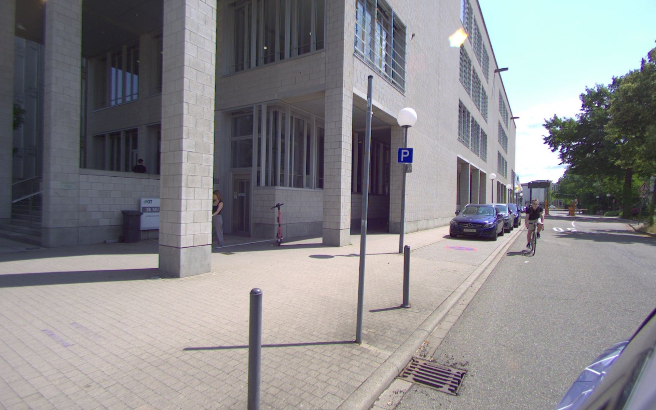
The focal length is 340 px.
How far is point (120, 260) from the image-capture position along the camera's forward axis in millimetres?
6774

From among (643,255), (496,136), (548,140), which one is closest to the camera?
(643,255)

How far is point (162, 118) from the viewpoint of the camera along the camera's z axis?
6032mm

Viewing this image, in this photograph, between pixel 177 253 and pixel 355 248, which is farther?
pixel 355 248

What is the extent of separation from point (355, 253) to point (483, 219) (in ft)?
23.9

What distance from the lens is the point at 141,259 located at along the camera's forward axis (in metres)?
7.04

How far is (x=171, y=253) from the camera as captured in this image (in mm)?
5866

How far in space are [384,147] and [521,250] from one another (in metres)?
11.3

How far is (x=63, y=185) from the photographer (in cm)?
899

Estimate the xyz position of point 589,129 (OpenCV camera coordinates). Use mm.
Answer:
(33818, -8723, 43106)

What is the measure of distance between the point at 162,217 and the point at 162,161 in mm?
958

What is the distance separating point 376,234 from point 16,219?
1336 centimetres

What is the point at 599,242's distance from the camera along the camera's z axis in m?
13.6

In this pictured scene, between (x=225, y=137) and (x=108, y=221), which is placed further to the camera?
(x=225, y=137)

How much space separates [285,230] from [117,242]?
519 centimetres

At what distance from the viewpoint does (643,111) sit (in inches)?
734

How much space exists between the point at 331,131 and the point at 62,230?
25.7 ft

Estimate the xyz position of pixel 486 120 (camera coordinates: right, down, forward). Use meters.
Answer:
(17.20, -8.23, 35.83)

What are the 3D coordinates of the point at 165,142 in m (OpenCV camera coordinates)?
(-2.81, -1.00, 6.03)

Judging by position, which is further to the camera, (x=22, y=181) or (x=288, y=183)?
(x=22, y=181)

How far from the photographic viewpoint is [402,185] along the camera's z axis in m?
15.0

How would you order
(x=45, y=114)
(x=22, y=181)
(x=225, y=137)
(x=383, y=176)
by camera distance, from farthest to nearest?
(x=383, y=176)
(x=22, y=181)
(x=225, y=137)
(x=45, y=114)

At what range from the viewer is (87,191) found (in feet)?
31.1
